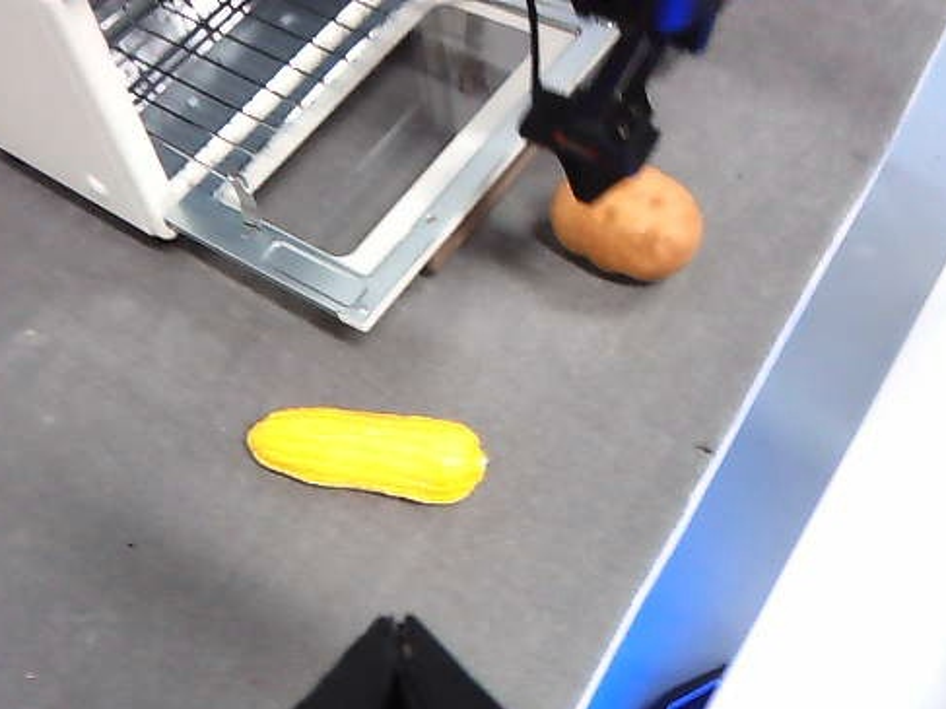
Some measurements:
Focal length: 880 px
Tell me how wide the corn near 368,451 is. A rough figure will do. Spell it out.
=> four centimetres
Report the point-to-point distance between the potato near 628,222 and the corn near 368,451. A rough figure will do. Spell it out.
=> twenty-one centimetres
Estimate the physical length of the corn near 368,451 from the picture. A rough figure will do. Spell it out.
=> fourteen centimetres
